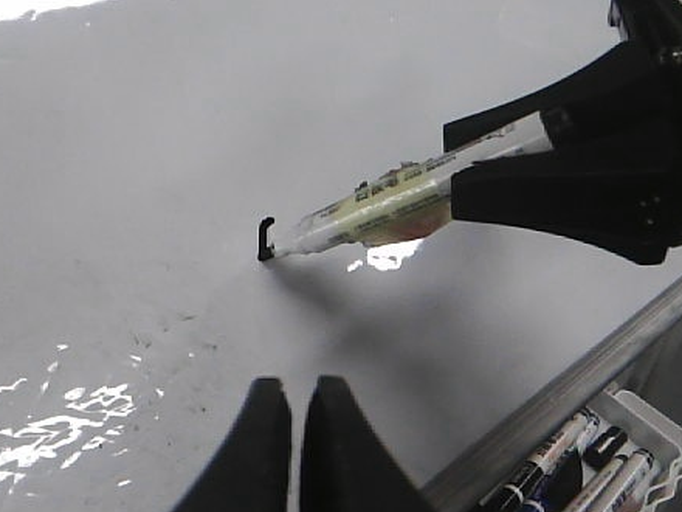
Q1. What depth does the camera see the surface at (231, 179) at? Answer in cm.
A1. 30.5 cm.

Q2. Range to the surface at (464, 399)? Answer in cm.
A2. 36.4 cm.

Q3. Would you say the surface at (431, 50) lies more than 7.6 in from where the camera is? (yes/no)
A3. Yes.

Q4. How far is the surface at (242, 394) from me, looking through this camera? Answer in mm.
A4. 292 mm.

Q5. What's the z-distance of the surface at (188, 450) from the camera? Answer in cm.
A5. 27.5 cm.

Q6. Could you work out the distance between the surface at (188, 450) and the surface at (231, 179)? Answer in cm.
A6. 10.5 cm.

